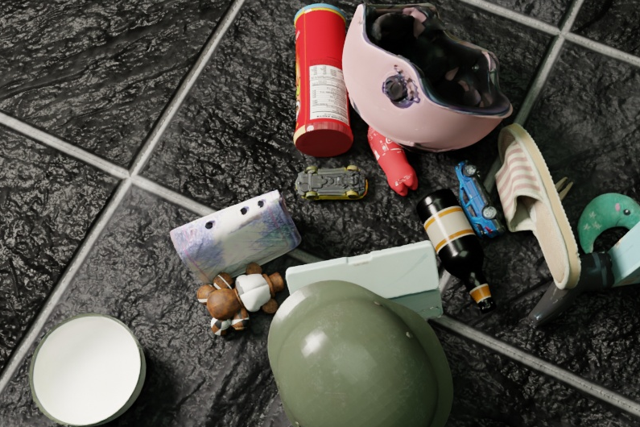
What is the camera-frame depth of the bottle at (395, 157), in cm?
109.3
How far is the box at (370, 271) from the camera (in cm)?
98.7
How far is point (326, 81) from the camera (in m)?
1.07
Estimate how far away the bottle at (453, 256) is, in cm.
103.2
